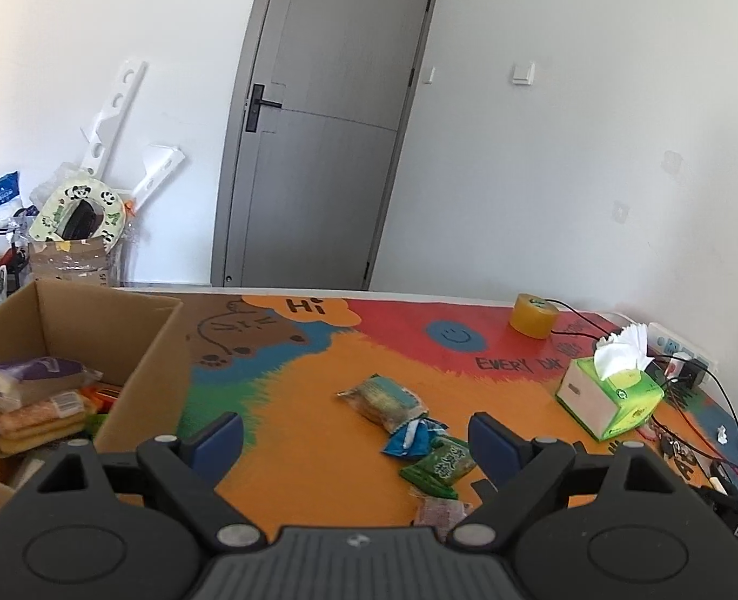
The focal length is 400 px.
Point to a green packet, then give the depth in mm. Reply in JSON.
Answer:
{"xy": [440, 467], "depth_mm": 274}

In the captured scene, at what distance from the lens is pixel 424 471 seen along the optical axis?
279mm

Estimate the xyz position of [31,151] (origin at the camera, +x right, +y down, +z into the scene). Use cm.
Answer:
(-149.3, -69.6, 122.5)

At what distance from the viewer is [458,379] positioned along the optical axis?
1.480ft

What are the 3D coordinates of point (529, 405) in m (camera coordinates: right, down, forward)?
(0.186, 0.120, 0.427)

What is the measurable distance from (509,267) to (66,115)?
187.8 centimetres

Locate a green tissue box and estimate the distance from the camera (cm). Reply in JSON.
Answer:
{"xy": [610, 399], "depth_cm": 37.2}

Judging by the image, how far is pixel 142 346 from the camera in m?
0.280

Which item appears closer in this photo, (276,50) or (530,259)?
(530,259)

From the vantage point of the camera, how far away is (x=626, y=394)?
14.65 inches

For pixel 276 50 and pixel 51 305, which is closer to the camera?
pixel 51 305

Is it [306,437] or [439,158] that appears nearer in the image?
[306,437]

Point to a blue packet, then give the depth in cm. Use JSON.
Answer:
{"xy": [411, 437], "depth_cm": 30.7}

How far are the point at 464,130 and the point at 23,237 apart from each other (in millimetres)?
1769

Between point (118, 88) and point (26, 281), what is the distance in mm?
929

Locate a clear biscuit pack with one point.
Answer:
(381, 400)

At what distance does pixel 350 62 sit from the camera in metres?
1.631

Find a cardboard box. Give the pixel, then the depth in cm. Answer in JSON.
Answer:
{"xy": [145, 361], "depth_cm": 20.2}

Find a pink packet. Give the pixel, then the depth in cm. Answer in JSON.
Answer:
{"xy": [437, 513], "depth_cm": 24.0}

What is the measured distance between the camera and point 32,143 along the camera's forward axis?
1.213 metres

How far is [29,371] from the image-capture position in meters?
0.193

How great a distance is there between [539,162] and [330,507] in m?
1.130

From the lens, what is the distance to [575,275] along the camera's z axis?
0.963 meters
